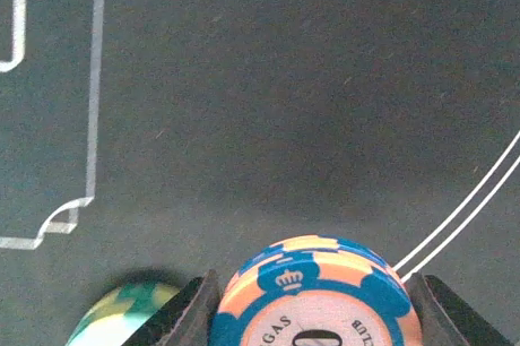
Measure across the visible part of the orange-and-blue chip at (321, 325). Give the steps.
Actual size ≈ 3.8 cm
Edges: (210, 325), (419, 325)
Size in pixels = 419 − 210 = 209 px
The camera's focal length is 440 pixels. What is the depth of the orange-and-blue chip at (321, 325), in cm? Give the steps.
Distance from the camera = focal length × actual size ÷ size in pixels = 440 × 3.8 ÷ 209 = 8.0 cm
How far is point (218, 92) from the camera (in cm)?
12.6
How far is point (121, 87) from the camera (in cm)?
12.3
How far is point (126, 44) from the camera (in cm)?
12.1
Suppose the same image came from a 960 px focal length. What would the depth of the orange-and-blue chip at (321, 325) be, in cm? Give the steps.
Distance from the camera = focal length × actual size ÷ size in pixels = 960 × 3.8 ÷ 209 = 17.5 cm
